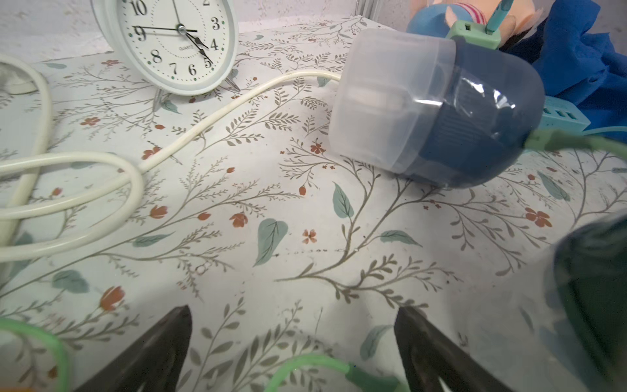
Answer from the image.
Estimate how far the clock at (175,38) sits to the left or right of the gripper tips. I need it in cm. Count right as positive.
-10.2
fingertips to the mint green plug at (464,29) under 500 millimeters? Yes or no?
yes
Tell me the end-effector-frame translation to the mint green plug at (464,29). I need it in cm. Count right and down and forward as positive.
15.3, -12.4, 18.0
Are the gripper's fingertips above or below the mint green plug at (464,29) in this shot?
below
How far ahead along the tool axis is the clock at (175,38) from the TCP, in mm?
156
